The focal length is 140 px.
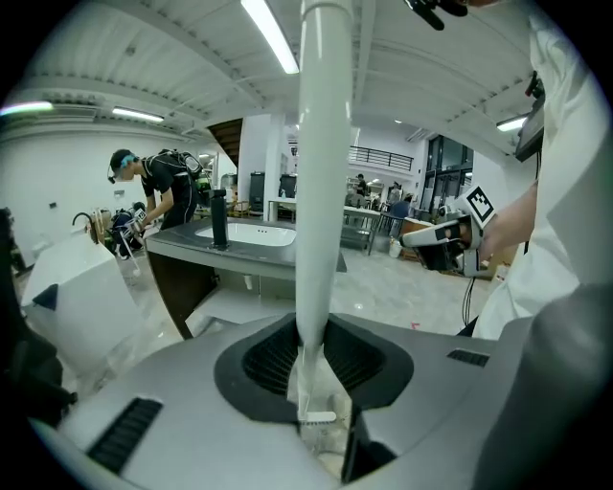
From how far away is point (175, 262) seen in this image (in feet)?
1.983

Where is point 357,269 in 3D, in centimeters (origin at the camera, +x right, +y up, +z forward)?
(70.9, -35.2, 197.8)

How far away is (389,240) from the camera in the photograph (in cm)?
276.9

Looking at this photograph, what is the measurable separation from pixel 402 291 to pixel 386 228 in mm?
2189

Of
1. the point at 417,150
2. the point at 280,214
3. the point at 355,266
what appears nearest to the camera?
the point at 355,266

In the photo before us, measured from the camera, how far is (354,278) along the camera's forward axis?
5.754 feet

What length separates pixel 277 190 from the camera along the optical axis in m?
2.834

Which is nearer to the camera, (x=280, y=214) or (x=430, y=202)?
(x=280, y=214)

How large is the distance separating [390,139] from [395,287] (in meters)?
7.709

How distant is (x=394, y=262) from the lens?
7.509ft

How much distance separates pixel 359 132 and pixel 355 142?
0.523m

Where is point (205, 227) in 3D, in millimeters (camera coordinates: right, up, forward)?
(-516, 88, 639)

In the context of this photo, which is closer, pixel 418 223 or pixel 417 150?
pixel 418 223

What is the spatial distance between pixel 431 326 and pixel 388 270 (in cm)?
109.3

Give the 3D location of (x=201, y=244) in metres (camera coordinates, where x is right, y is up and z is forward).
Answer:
(-0.365, 0.001, 0.434)

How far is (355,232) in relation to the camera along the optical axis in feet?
9.716

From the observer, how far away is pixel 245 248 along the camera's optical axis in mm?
441

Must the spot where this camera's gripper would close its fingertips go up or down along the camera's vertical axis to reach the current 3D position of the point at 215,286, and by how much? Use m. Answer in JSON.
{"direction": "down", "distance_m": 0.272}

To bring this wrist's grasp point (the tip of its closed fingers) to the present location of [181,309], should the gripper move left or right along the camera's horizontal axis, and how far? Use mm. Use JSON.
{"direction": "left", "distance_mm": 745}

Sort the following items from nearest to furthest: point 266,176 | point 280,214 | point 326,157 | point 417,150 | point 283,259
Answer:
point 326,157 < point 283,259 < point 266,176 < point 280,214 < point 417,150

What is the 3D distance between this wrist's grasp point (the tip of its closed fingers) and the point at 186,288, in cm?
95.4

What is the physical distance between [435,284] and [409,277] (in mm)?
420

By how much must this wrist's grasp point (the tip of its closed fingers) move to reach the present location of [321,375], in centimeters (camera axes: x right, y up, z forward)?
(7.0, -70.2, 55.2)

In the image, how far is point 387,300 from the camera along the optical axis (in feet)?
4.478

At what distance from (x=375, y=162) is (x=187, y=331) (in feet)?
27.684

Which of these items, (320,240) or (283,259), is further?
(283,259)

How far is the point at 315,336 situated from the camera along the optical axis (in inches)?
3.50
